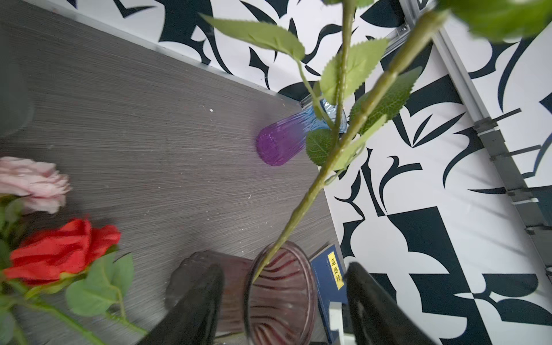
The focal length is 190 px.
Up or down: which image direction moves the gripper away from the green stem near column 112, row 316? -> up
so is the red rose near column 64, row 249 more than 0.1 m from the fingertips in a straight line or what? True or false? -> true
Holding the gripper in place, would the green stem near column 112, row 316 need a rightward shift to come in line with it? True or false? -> true
